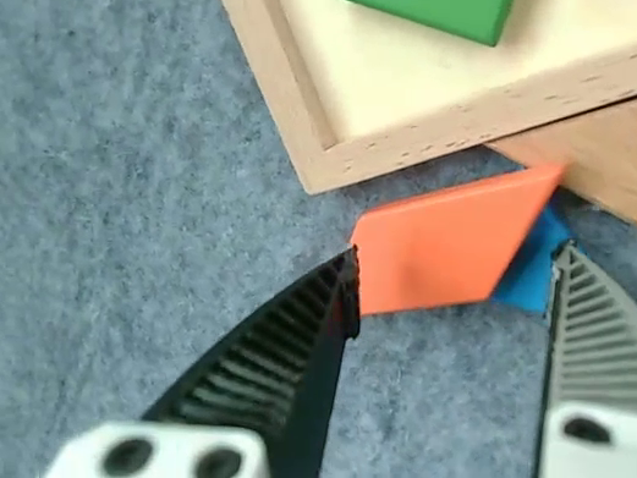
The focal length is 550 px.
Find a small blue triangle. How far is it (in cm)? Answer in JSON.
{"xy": [534, 273], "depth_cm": 12.4}
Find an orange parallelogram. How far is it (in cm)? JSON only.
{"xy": [452, 240], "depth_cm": 11.9}
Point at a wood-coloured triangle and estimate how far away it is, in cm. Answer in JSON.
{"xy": [611, 154], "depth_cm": 11.2}
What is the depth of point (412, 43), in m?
0.122
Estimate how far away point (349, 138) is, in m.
0.130
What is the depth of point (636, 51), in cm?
10.5
